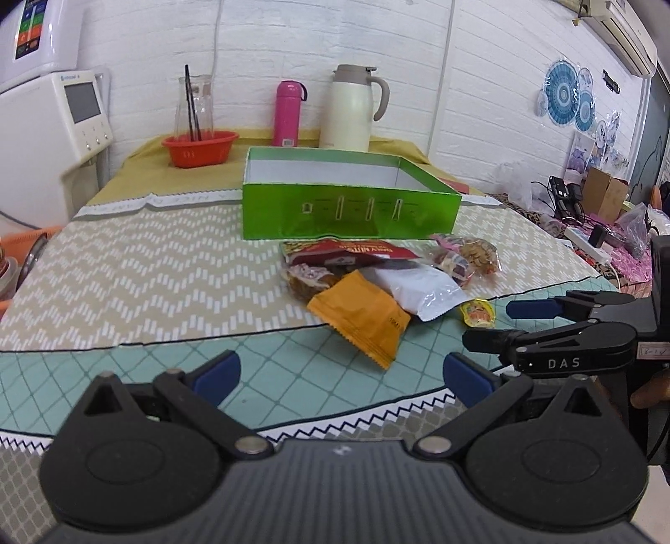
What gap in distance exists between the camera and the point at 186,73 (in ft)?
1.57

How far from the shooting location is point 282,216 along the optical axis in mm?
343

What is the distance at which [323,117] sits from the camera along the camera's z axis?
0.73m

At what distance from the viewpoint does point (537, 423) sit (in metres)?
0.06

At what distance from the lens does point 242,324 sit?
0.781ft

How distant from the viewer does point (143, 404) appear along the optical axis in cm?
7.4

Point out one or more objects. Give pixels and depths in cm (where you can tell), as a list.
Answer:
- glass jug (203, 106)
- cream thermos jug (352, 108): 68.3 cm
- pink bottle (289, 112): 67.7 cm
- orange packet (364, 320): 20.4 cm
- white pouch (413, 286): 26.4 cm
- small yellow cup snack (478, 314): 26.4 cm

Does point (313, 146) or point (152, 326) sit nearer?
point (152, 326)

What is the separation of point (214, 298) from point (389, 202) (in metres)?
0.23

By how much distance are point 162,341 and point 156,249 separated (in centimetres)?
15.0

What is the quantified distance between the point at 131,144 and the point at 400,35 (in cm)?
80.5

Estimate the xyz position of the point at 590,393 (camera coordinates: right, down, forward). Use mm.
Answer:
(69, 32, 63)

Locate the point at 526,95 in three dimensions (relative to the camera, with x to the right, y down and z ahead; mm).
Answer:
(703, -711, 908)

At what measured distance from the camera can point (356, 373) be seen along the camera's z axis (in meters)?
0.21

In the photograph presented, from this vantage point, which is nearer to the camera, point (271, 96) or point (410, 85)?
point (271, 96)

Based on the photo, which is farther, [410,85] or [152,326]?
[410,85]

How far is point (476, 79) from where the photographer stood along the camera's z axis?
828mm

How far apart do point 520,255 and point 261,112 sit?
697 millimetres
